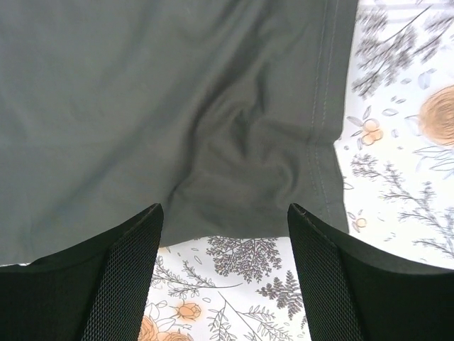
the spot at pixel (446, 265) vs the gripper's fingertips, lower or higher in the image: Lower.
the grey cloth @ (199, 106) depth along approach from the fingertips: 8.0cm.
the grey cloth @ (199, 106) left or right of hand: Left.
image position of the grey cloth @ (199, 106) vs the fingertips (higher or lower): Higher.
